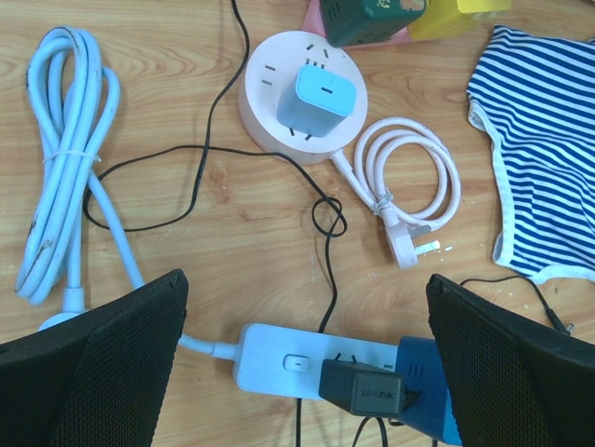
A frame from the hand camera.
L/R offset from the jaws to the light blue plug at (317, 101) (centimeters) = right by 0.5
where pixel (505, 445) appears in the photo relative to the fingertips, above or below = below
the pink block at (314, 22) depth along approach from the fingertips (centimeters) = 25.0
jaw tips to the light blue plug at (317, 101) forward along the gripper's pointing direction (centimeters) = 14.8
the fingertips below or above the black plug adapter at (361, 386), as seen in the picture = above
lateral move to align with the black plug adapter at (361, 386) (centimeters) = right by 3.2
